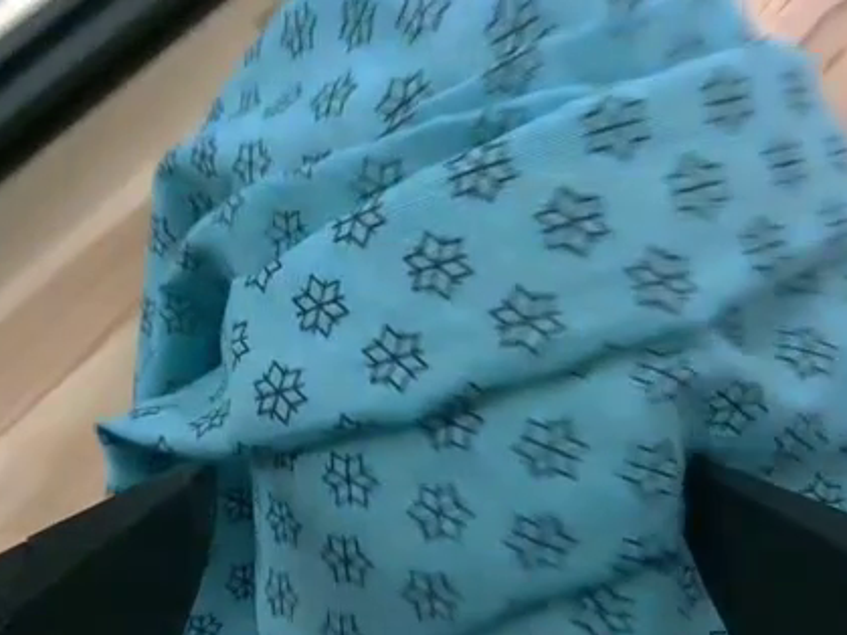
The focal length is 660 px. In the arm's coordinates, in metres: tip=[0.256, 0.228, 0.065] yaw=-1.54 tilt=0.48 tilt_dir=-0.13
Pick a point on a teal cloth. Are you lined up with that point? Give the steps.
Teal cloth: at (508, 407)
Going straight down, the gripper lands at: (452, 484)
Offset right in the image ≈ 0.005 m
Offset up in the image ≈ 0.012 m
Image right, in the arm's axes = (cos(yaw), sin(yaw)) = (cos(-1.54), sin(-1.54)) = (0.031, -1.000)
Image up, in the arm's axes = (-sin(yaw), cos(yaw)) = (1.000, 0.031)
Move = offset right × image right + offset up × image up = 0.005 × (0.031, -1.000) + 0.012 × (1.000, 0.031) = (0.012, -0.005) m
Goal = tip + move = (0.256, 0.228) + (0.012, -0.005) = (0.268, 0.223) m
Distance to move = √(0.012² + (-0.005)²) = 0.013 m
Lined up (within 0.02 m)? 0.013 < 0.02, so yes
